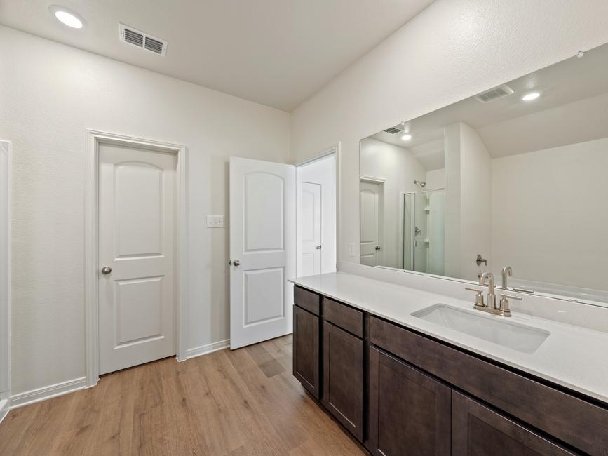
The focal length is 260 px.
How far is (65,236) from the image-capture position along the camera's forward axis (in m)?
2.08

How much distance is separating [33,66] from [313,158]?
230cm

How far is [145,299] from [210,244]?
759 mm

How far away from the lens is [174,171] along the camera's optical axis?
2576 mm

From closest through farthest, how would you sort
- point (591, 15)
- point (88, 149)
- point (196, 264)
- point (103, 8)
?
1. point (591, 15)
2. point (103, 8)
3. point (88, 149)
4. point (196, 264)

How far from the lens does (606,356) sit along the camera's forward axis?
843 mm

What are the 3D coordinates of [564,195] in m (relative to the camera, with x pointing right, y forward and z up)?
(1.20, 1.14, 0.15)

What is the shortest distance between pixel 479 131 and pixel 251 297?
8.01 ft

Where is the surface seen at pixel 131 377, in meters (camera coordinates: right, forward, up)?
(-1.47, 2.24, -1.29)

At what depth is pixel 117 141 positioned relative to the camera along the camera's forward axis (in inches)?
89.1

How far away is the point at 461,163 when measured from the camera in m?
1.54

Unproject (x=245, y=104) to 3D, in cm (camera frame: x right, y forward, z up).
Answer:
(-65, 290, 138)

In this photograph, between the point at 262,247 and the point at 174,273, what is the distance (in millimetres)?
902

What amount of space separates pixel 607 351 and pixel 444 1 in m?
1.97

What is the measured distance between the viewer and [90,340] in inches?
84.6

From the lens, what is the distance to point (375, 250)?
2090 millimetres

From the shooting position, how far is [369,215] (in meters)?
2.13

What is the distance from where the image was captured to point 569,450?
709 millimetres

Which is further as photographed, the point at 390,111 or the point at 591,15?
the point at 390,111

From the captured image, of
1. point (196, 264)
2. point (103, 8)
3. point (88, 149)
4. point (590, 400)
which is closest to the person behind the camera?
point (590, 400)

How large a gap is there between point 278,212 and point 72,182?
178 centimetres

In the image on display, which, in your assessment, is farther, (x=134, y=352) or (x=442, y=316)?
(x=134, y=352)

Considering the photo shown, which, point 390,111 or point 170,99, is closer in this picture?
point 390,111
